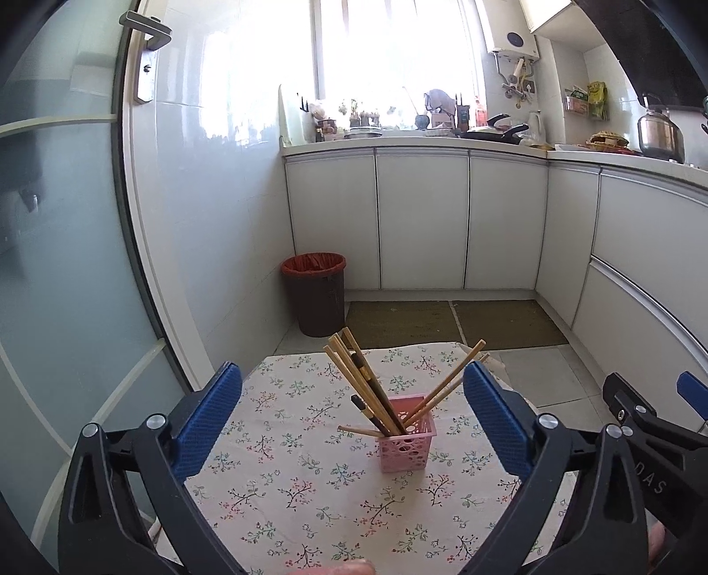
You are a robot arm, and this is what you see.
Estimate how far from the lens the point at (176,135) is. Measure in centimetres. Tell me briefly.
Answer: Depth: 45.7 centimeters.
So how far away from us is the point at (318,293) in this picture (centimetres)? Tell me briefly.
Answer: 103.4 centimeters from the camera.
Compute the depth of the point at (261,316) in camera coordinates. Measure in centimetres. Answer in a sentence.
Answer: Its depth is about 95.4 centimeters.
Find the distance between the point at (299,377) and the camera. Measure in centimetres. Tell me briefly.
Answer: Around 54.5 centimeters.
